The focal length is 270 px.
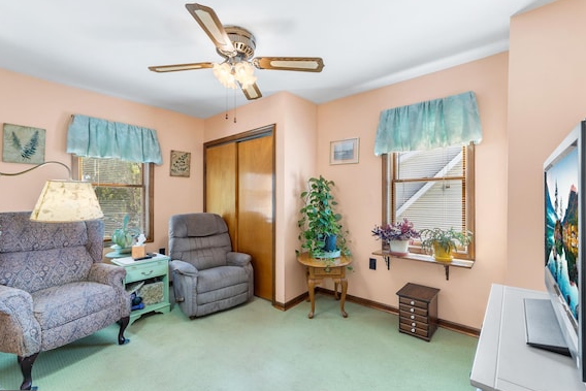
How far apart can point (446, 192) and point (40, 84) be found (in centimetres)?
421

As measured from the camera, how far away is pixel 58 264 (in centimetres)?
236

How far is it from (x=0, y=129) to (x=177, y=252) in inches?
78.7

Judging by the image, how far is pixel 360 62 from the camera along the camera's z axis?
8.07 feet

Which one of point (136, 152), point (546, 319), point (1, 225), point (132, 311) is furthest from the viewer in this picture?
point (136, 152)

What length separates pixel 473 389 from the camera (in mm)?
1802

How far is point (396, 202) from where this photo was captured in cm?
293

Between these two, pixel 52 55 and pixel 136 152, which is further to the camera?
pixel 136 152

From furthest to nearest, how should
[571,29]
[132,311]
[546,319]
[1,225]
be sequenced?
[132,311], [1,225], [571,29], [546,319]

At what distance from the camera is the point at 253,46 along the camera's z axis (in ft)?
6.57

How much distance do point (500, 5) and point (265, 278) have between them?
10.5ft

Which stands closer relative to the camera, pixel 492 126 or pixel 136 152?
pixel 492 126

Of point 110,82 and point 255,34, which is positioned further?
point 110,82

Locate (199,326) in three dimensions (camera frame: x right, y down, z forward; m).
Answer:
(-0.91, 1.28, 2.67)

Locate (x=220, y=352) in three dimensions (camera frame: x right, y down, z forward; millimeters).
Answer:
(-593, 1279, 2230)

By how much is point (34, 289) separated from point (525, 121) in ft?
12.5

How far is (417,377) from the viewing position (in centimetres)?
191

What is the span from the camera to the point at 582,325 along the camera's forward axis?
0.62 meters

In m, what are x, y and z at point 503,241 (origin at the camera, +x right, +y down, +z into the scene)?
(1.77, 0.39, 2.27)

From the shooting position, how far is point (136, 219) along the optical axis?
3.54 m

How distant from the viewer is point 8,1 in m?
1.70

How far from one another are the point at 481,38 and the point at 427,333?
2431 millimetres

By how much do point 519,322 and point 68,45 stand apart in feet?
11.0
